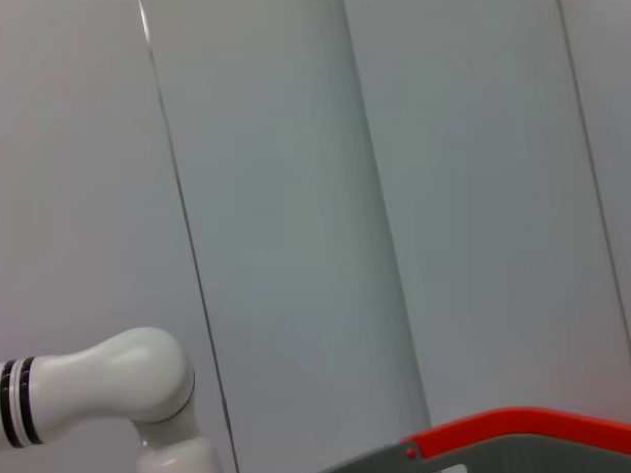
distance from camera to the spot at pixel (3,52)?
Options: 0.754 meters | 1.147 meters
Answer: 0.754 meters
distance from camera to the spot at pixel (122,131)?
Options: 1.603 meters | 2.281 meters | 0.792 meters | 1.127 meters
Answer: 0.792 meters
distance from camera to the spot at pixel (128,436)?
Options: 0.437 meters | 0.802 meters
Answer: 0.802 meters
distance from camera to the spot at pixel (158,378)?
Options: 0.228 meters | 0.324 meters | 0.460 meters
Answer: 0.460 meters
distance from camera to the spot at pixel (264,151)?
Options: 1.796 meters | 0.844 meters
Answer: 0.844 meters
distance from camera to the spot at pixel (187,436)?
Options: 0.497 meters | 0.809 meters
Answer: 0.497 meters
